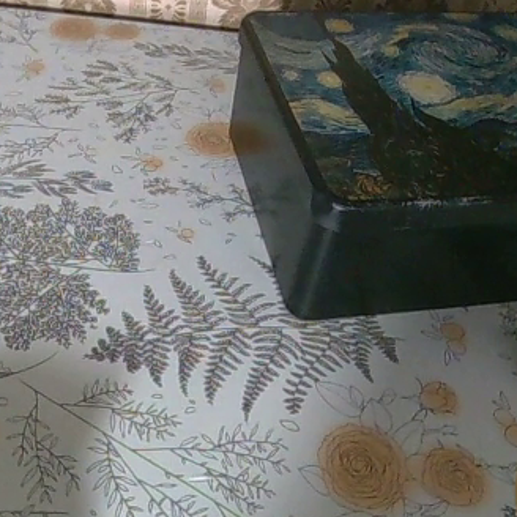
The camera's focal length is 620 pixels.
<question>Would the test x < width / 2 evaluate to true for the box at (405,142)?</question>
<answer>no</answer>
<question>To put the box at (405,142) dead centre, is aiming the camera a bit more to the right the correct fix?</question>
<answer>yes</answer>
